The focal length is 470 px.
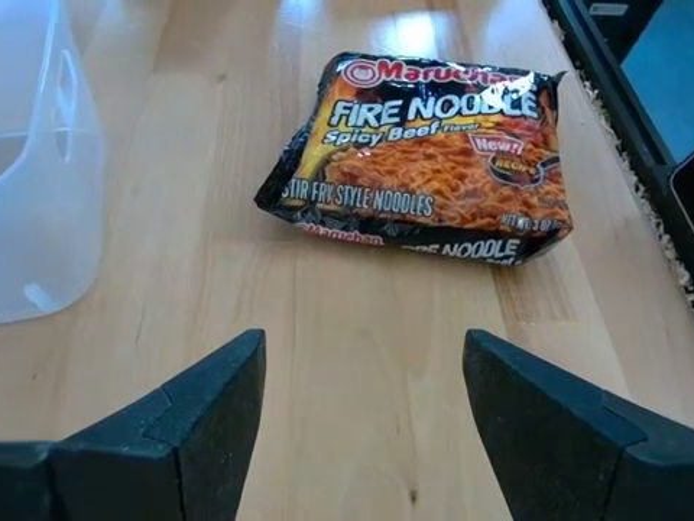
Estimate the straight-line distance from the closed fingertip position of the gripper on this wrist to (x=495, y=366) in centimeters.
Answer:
3.1

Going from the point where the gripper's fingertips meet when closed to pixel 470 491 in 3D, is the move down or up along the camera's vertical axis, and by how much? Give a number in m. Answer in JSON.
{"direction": "down", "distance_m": 0.065}

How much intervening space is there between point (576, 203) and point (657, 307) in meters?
0.066

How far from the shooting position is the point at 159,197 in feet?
0.775

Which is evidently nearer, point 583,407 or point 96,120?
point 583,407

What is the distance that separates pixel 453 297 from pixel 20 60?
0.304 metres

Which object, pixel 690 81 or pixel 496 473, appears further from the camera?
pixel 690 81

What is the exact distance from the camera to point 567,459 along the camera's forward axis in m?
0.070

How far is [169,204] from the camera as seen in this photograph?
0.235m

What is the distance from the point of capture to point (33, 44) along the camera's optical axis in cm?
29.8

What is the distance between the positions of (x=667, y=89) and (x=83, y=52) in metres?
2.038

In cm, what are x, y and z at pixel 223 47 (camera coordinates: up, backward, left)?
(14.4, -31.1, 8.4)

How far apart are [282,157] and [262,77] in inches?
3.83

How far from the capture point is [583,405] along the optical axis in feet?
0.232

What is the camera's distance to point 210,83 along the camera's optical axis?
0.289 metres

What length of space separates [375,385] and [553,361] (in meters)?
0.080

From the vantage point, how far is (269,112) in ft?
0.917

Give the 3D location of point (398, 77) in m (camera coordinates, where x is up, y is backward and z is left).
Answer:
(0.099, -0.256, -0.027)

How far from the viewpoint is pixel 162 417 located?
6.3cm

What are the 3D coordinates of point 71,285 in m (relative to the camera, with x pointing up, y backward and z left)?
(-0.011, -0.197, 0.121)

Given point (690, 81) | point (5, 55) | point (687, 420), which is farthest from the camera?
point (690, 81)

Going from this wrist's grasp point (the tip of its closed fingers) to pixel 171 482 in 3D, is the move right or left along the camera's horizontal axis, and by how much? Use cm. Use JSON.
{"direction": "left", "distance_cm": 2.5}

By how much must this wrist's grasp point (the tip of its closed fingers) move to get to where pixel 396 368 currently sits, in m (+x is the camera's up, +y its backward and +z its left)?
(-0.025, -0.089, -0.017)

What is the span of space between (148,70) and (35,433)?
0.737ft

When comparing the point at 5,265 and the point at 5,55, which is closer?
the point at 5,265

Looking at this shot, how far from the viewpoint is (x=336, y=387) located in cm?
19.1

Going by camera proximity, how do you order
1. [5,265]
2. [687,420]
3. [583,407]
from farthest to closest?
[687,420]
[5,265]
[583,407]
